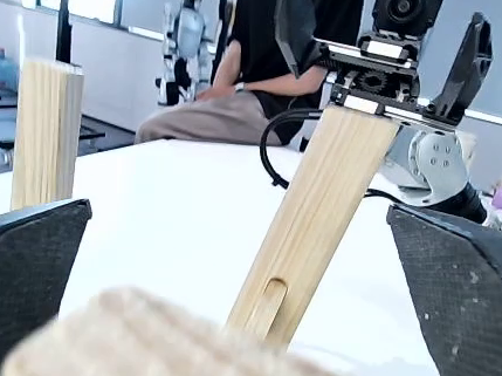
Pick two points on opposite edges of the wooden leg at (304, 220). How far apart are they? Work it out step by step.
Actual size ≈ 3.4 cm
Edges: (278, 208), (340, 238)
Size in the image = √((340 − 278)² + (238 − 208)²) = 69 px
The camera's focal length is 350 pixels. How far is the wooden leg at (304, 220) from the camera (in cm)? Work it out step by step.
Depth = focal length × actual size ÷ size in the image = 350 × 3.4 ÷ 69 = 17.2 cm
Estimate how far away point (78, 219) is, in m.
0.09
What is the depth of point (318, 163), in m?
0.17
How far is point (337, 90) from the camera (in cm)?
25.0
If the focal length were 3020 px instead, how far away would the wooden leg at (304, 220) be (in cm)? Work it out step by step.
Depth = focal length × actual size ÷ size in the image = 3020 × 3.4 ÷ 69 = 148.8 cm
